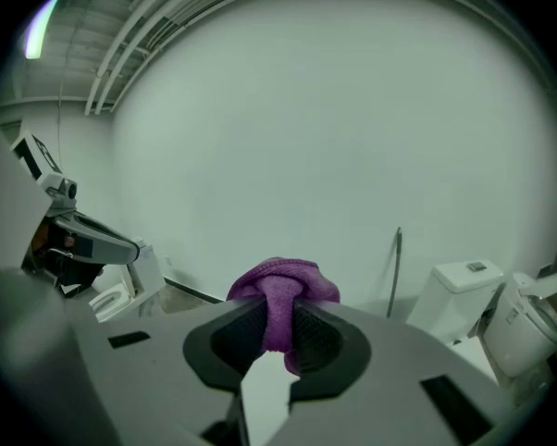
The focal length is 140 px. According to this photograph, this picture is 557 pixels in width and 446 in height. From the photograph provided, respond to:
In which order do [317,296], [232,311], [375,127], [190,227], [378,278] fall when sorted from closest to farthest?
[232,311] → [317,296] → [375,127] → [378,278] → [190,227]

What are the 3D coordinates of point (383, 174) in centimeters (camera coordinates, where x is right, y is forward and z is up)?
(49.0, 54.7, 23.0)

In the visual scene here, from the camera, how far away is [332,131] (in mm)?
567

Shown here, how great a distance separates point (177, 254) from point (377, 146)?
171.5 cm

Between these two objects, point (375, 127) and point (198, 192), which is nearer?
point (375, 127)

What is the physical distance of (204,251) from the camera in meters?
1.025

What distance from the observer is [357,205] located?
62.9cm

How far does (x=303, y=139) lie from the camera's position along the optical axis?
62.0 cm

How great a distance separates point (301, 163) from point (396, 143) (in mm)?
472

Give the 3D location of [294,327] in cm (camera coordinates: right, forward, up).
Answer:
(1.2, 9.1, -7.9)

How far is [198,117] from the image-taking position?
73.7cm

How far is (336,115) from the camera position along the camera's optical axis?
0.536 metres

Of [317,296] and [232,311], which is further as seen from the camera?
[317,296]

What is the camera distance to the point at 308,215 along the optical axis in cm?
72.0

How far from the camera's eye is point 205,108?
2.315ft

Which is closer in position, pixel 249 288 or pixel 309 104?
pixel 249 288

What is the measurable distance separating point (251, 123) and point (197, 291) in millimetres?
1545

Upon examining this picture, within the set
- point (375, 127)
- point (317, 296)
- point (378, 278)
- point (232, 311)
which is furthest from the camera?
point (378, 278)

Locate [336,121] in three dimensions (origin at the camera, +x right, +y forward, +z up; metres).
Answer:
(0.269, 0.546, 0.475)

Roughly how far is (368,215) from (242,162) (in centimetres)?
72.4

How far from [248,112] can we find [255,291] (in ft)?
2.882

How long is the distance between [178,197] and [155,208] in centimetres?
42.4

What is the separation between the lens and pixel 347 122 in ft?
1.743
